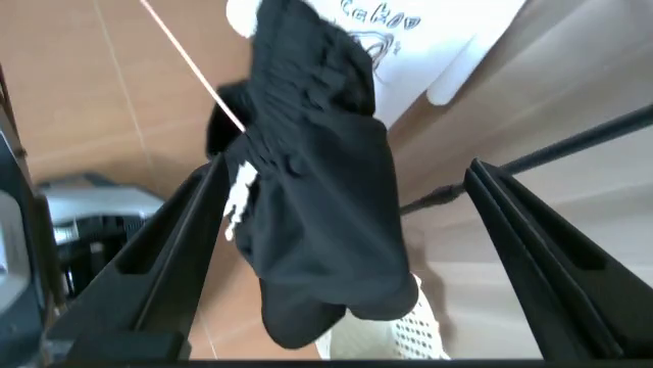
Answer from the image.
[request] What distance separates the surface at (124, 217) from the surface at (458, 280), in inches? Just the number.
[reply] 43.5
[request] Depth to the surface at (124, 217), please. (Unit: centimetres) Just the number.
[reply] 94.8
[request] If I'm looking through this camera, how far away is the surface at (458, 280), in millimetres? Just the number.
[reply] 1164
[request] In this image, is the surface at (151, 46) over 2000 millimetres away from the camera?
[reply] No
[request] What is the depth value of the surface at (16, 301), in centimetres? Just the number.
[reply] 35.2
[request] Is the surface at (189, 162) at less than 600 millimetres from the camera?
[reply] No
